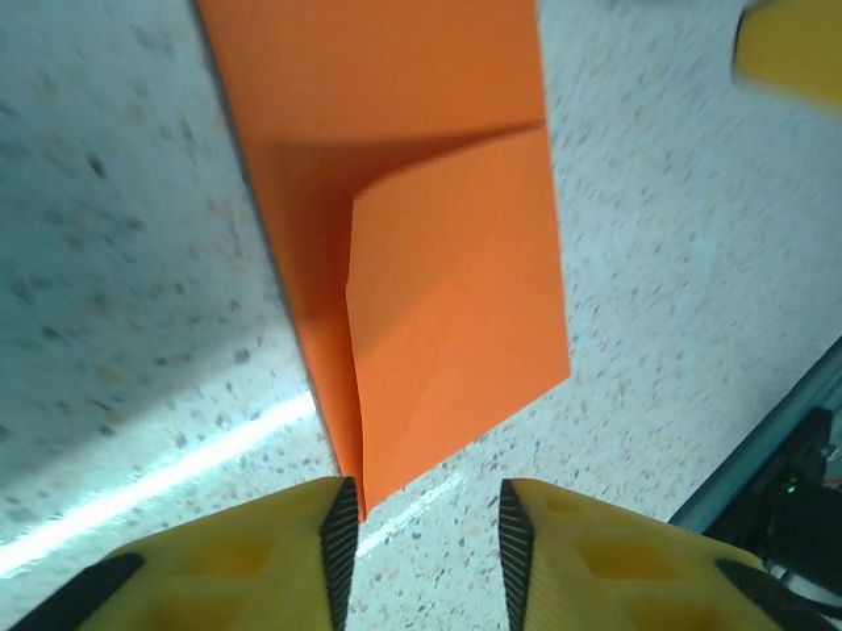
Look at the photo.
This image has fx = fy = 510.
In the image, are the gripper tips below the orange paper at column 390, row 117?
yes

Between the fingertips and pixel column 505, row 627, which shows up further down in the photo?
pixel column 505, row 627

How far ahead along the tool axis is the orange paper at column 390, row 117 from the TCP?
2.8in

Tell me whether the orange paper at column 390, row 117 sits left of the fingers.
yes

